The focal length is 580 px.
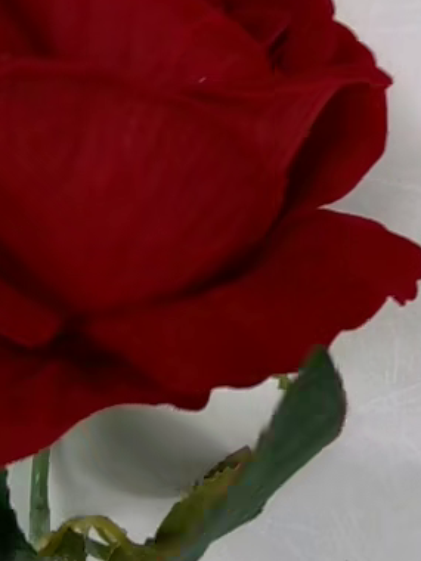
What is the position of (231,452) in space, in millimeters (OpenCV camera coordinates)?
(6, 45, 158)

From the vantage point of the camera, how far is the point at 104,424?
0.517ft

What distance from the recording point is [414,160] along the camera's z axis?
12.0 cm

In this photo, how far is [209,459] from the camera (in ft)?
0.53

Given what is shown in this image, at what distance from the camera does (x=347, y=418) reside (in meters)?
0.15

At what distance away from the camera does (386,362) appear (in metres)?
0.14

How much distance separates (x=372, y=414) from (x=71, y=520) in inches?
3.53

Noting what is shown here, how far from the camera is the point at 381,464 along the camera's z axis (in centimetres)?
15.7

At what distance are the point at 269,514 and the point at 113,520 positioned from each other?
0.145ft

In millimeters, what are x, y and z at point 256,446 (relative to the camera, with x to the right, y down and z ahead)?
(11, 40, 146)

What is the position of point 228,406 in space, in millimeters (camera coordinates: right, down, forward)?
(5, 32, 151)

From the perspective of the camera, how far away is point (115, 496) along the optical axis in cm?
16.8

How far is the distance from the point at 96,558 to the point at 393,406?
98 mm

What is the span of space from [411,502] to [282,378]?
0.06 metres

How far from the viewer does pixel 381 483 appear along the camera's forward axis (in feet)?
0.53

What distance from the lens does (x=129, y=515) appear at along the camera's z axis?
6.74 inches
